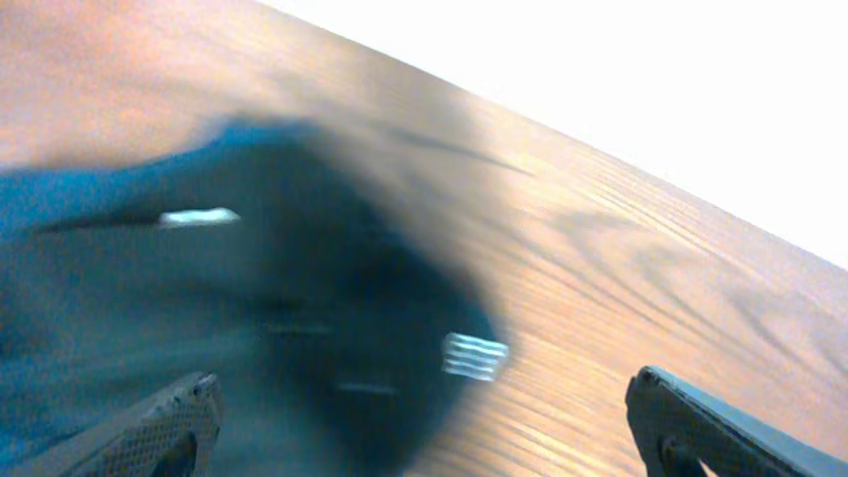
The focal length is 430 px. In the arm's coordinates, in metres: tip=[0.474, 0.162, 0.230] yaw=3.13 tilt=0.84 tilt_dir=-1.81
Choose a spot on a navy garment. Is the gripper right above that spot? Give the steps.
Navy garment: pixel (289, 300)
Where the gripper would land: (346, 395)
Offset right in the picture ≈ -0.047 m
Offset up in the picture ≈ 0.067 m
Picture right, in the arm's axes = (cos(yaw), sin(yaw)) = (cos(3.13), sin(3.13)) = (-1.000, 0.012)
Picture up, in the arm's axes = (-sin(yaw), cos(yaw)) = (-0.012, -1.000)
Move = offset right × picture right + offset up × picture up = -0.047 × (-1.000, 0.012) + 0.067 × (-0.012, -1.000) = (0.046, -0.068) m
Goal = tip + move = (0.474, 0.162) + (0.046, -0.068) = (0.520, 0.094) m
Length of the move = √(0.046² + (-0.068)²) = 0.082 m
Lined up (within 0.02 m)? 0.082 ≥ 0.02, so no
